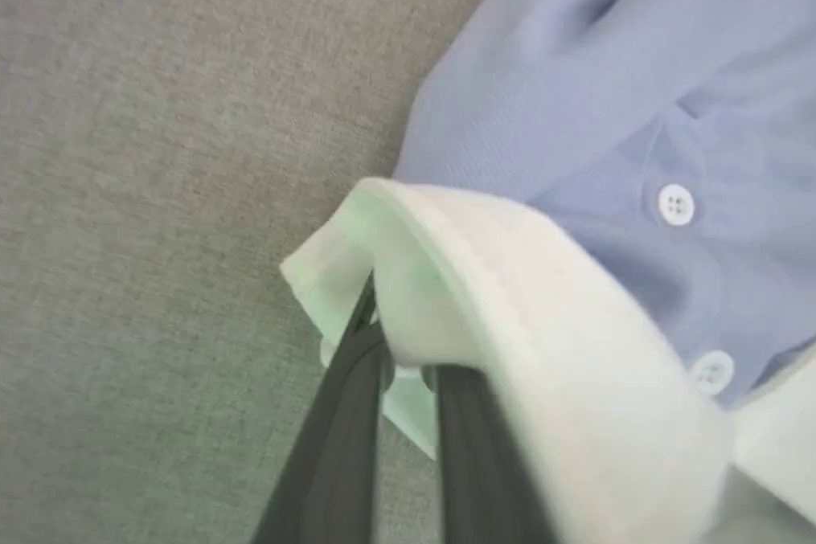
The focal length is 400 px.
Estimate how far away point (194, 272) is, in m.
0.111
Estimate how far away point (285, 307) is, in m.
0.115
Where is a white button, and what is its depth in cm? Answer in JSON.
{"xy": [677, 206], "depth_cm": 13.1}
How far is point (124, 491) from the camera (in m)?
0.104
